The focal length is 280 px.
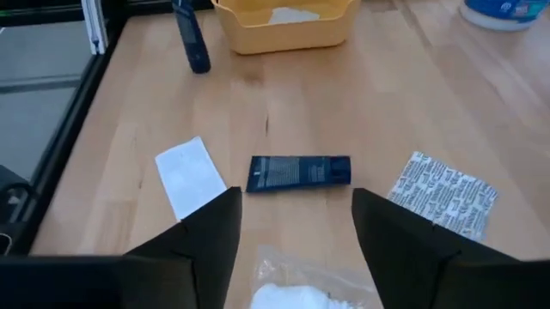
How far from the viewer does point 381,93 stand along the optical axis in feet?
1.157

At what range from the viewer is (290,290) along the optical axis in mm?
211

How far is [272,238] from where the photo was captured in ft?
0.829

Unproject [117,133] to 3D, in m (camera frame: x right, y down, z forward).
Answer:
(-0.189, -0.024, 0.336)

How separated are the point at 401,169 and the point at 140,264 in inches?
11.44

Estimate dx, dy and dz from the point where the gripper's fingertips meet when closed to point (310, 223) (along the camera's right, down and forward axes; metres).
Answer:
(0.024, 0.047, 0.150)

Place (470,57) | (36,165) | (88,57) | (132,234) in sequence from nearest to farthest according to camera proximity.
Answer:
(132,234), (36,165), (470,57), (88,57)

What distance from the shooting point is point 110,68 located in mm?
412

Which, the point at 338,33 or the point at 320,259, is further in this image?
the point at 338,33

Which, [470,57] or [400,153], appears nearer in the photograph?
[400,153]

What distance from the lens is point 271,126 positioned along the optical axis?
329mm

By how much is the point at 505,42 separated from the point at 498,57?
0.042 metres

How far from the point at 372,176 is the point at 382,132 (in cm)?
6.2

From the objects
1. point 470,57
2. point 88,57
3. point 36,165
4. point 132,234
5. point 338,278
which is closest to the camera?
point 338,278

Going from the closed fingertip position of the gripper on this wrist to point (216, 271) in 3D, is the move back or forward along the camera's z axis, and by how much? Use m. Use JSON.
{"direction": "back", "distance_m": 0.035}

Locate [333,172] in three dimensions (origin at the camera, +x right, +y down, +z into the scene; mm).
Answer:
(56, 18, 263)

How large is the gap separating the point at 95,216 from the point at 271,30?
0.301 meters

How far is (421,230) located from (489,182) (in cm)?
26.9

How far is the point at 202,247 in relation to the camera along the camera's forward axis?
63 millimetres

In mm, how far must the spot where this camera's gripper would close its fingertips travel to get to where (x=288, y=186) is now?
161

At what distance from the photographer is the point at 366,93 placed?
0.354 m

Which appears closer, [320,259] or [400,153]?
[320,259]

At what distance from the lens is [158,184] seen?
291mm

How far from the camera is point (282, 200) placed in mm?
274

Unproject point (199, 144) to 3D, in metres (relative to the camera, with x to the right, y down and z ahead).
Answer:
(-0.084, -0.010, 0.317)

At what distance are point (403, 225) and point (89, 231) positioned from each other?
29.0 cm

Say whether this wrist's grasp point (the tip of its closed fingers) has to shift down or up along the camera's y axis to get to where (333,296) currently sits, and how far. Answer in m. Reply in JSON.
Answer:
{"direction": "down", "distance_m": 0.097}
